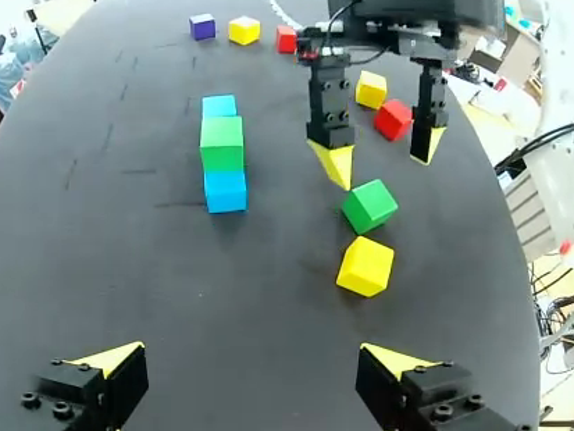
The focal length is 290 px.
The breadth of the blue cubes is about 3.1 cm.
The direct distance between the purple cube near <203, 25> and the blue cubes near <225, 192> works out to 29.1 cm.
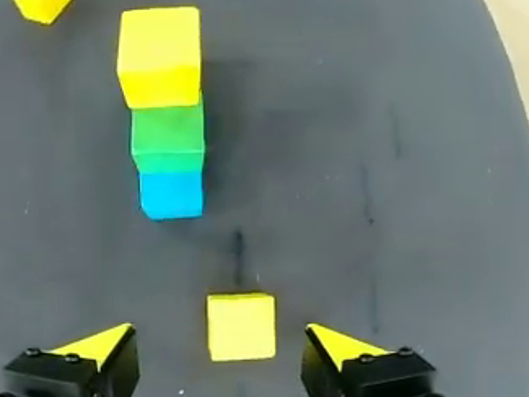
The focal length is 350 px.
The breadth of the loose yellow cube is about 3.2 cm.
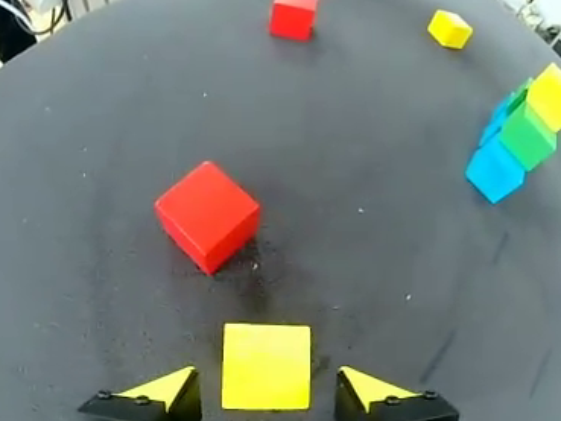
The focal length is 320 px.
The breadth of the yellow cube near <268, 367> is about 3.0 cm.
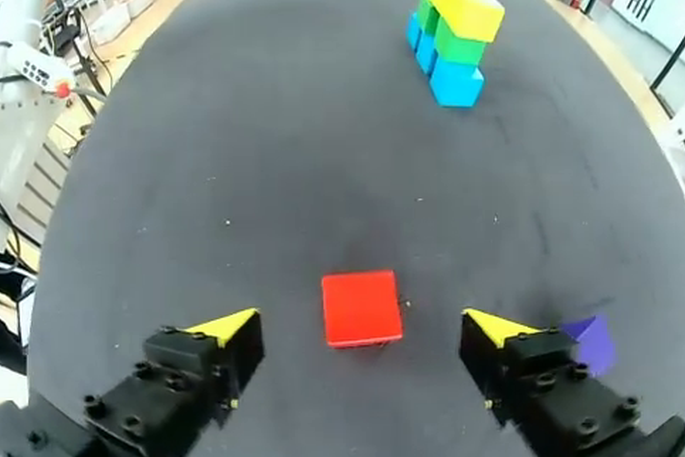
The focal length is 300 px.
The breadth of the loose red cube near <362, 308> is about 3.1 cm.
